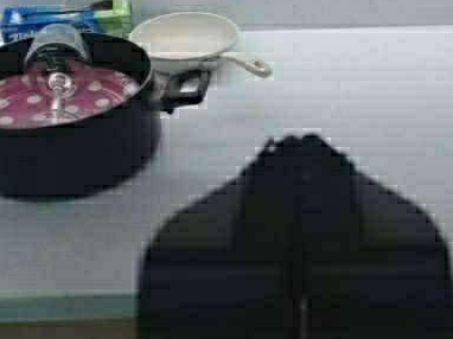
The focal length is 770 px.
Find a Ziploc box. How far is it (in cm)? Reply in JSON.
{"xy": [108, 18], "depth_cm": 110.2}
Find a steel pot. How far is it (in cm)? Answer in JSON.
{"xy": [77, 158], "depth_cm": 81.1}
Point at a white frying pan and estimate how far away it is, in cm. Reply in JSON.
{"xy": [182, 42], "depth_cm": 115.3}
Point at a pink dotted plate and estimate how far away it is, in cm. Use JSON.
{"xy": [21, 101], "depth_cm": 90.9}
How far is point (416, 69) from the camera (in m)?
1.09
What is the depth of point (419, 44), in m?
1.16
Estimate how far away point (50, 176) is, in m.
0.82
